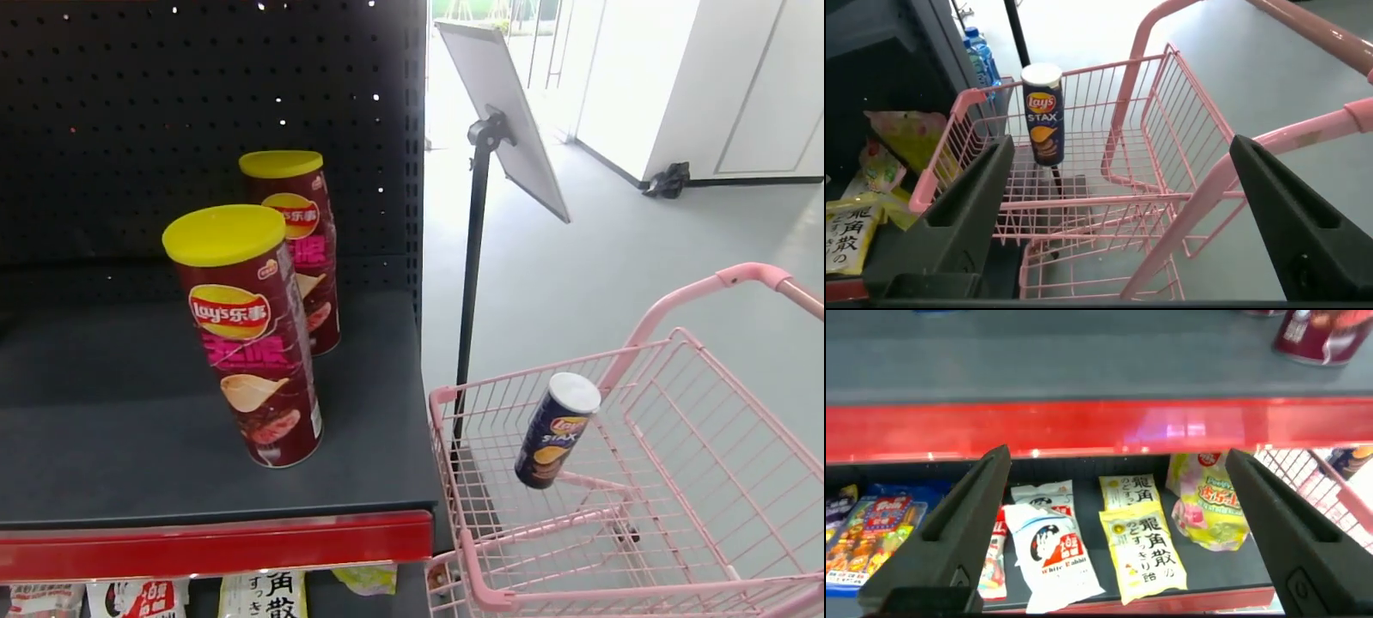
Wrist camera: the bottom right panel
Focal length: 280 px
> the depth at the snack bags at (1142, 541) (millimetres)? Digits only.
544
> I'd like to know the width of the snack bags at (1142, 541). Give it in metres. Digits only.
0.119
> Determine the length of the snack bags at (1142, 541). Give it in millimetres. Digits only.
180
